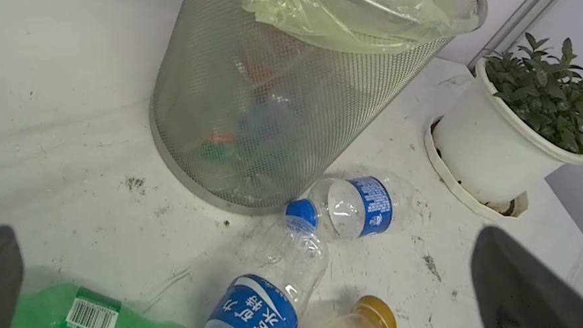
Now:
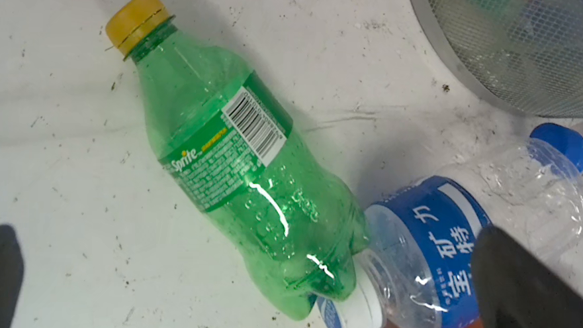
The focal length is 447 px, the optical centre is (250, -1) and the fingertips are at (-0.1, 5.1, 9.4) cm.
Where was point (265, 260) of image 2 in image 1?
out of view
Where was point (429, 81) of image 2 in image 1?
[214, 225]
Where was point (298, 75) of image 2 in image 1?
[122, 277]
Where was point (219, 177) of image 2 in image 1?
out of view
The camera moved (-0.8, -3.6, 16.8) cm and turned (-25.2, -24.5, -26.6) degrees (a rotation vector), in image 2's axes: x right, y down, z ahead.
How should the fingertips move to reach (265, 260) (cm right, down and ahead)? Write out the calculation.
Same point in image 1: out of view, so can't triangulate
Depth by eye: about 20.1 cm
Right of the camera: about 0.7 cm
Down from the camera: about 11.0 cm
Offset = (right, down, depth) - fingertips = (0.7, 11.0, 20.1) - (-0.1, 5.1, 9.4) = (0.8, 5.9, 10.7) cm
Would closing now pinch that exact spot? no
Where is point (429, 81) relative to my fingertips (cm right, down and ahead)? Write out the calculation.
Same point in image 1: (214, 225)
Lens distortion: small, but non-square pixels can throw off triangulation
Depth by eye: about 31.0 cm
Right of the camera: about 12.4 cm
Down from the camera: about 5.3 cm
Offset = (right, down, depth) - fingertips = (12.4, 5.3, 31.0) - (-0.1, 5.1, 9.4) = (12.5, 0.2, 21.6) cm
Would closing now pinch that exact spot? no
